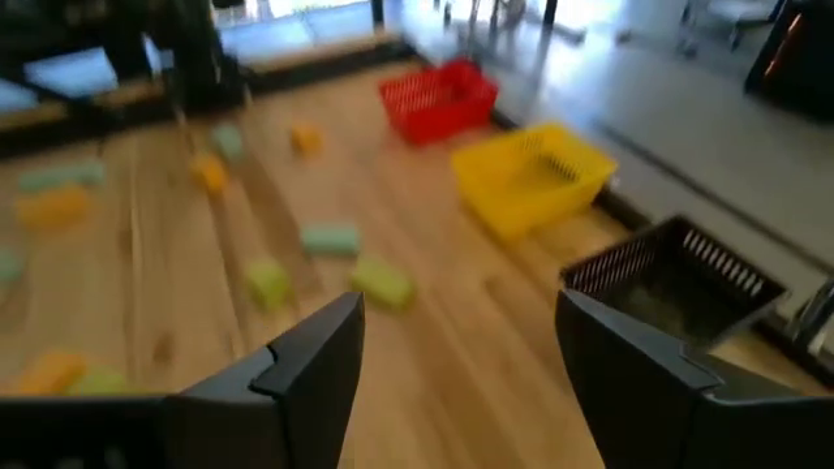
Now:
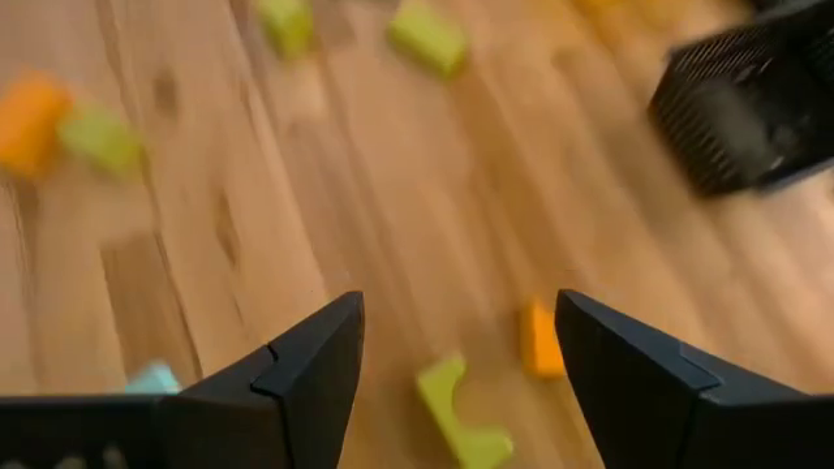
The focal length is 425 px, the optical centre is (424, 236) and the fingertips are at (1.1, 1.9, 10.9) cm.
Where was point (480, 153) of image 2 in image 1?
[428, 370]
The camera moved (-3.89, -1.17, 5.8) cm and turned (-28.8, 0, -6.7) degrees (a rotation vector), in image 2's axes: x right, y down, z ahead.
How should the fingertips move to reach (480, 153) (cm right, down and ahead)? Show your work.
Same point in image 1: (428, 370)
Lens distortion: small
With the camera's turn undone = (428, 370) rotated by (28.8, 0, 6.7) degrees = (425, 151)
Shift in x = 425 − 480 = -55 px
Pixels from centre = 425 − 424 = 1 px
Depth = (focal length × move right − pixels from centre × move ahead) / shift = (425 × (-3.89) − 1 × 5.8) / (-55) = (-1653.25 − 5.8) / (-55) = -1659.05 / (-55) = 30.2 cm
Right of the camera = (x − centre x) × depth / focal length = (480 − 424) × 30.2 / 425 = 4.0 cm
Down from the camera = (y − centre y) × depth / focal length = (153 − 236) × 30.2 / 425 = -5.9 cm
From the fingertips = (right, down, depth) − fingertips = (4.0, -5.9, 30.2) − (1.1, 1.9, 10.9) = (2.9, -7.8, 19.3) cm
Between the fingers? no
